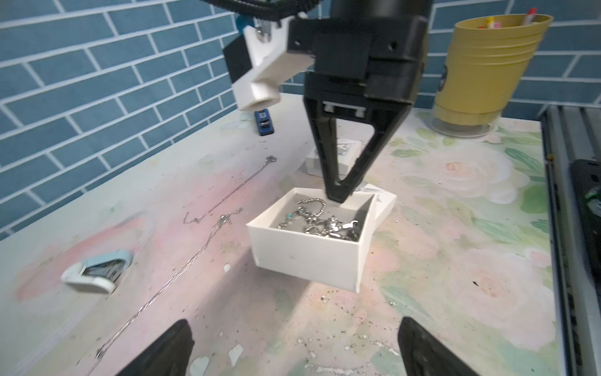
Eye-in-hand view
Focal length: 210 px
(1) Along the gripper's pointing direction, how far is the fingertip plane from the yellow cup in cm? A rough figure will do.
Solution: 31 cm.
(2) Lining up with the yellow cup — what's the left/right and up/down move for the gripper in cm? A rough figure will do.
Solution: 29 cm right, then 12 cm up.
